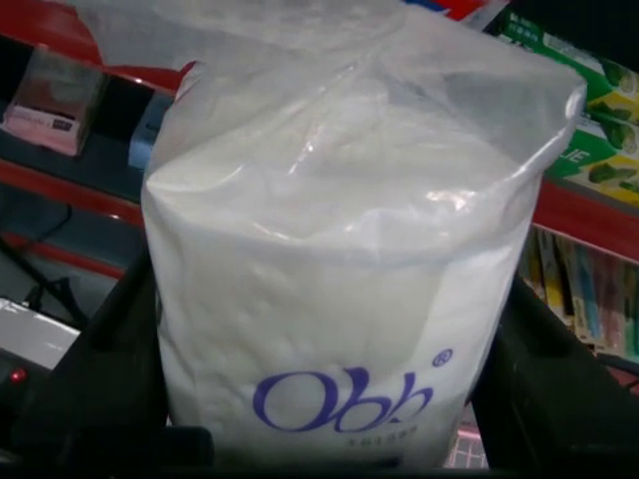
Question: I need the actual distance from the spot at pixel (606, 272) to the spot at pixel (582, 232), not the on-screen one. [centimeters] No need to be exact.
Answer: 57 cm.

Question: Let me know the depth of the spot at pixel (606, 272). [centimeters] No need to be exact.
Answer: 87 cm.

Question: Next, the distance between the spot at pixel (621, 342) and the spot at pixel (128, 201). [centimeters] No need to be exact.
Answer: 91 cm.

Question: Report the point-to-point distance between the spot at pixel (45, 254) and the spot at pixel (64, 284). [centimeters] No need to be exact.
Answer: 9 cm.

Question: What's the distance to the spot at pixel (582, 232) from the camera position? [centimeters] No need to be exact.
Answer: 39 cm.

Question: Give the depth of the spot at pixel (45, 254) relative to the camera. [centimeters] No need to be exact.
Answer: 103 cm.

